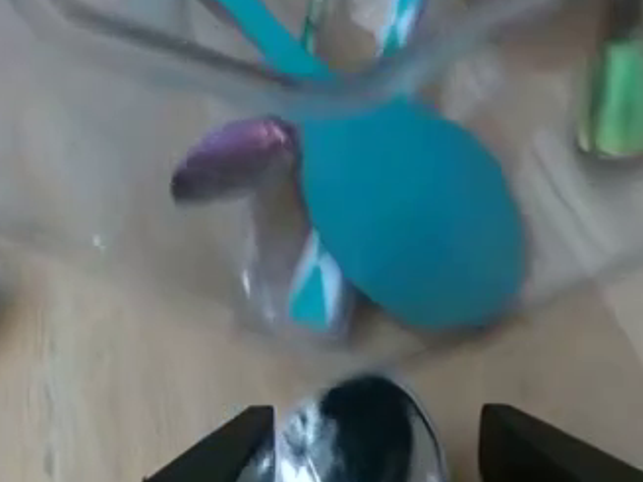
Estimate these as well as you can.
Q: Compute the left/right, up/down and forward/back components of the move to the teal spoon at (415, 217), in the hand frame. Reply in plain English.
A: 0.8 centimeters right, 3.2 centimeters up and 2.3 centimeters forward, relative to the hand.
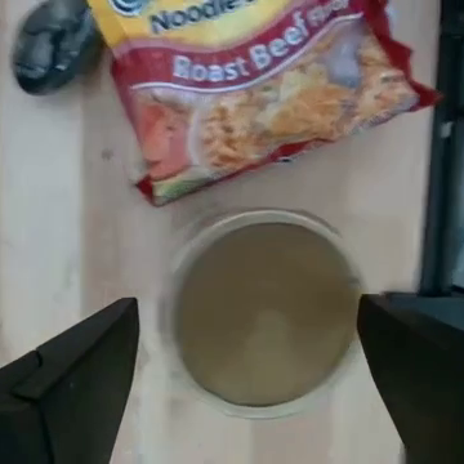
Q: Compute the left/right, up/down and forward/back components of the move to the tan-lidded jar at (262, 294), in the hand frame. Reply in plain English.
A: 0.5 centimeters right, 0.0 centimeters up and 0.8 centimeters forward, relative to the hand.
